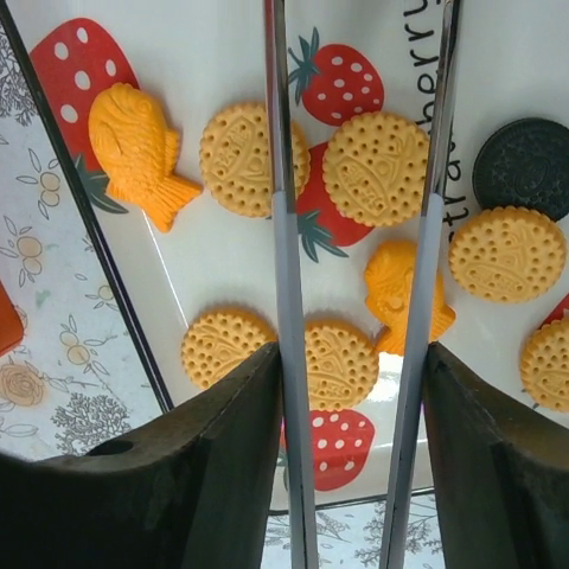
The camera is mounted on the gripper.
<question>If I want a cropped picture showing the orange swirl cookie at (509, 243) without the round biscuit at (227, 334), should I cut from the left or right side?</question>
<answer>left</answer>
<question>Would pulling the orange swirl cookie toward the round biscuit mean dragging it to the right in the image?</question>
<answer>no</answer>
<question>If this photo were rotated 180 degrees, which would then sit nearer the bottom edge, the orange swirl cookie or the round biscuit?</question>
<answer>the orange swirl cookie</answer>
